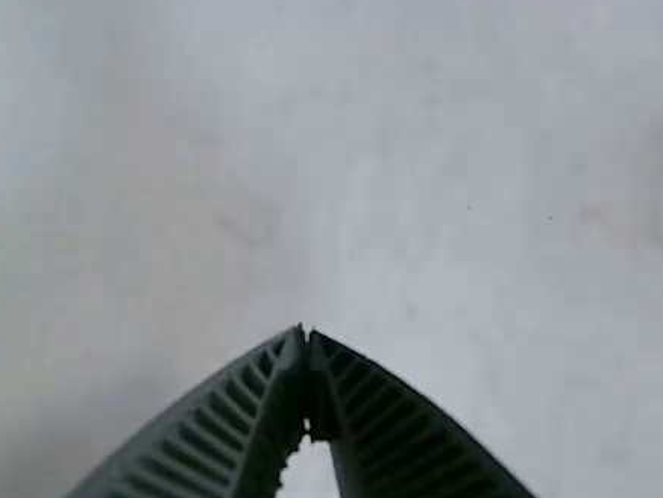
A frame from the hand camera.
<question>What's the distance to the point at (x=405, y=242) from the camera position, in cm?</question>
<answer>16.1 centimeters</answer>
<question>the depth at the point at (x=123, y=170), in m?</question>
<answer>0.167 meters</answer>
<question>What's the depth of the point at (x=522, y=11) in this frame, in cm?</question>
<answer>16.0 centimeters</answer>
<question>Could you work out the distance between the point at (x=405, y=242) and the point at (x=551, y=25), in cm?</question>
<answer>6.1 centimeters</answer>
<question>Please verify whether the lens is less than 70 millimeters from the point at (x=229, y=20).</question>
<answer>no</answer>
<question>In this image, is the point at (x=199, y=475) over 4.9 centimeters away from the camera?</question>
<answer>yes</answer>
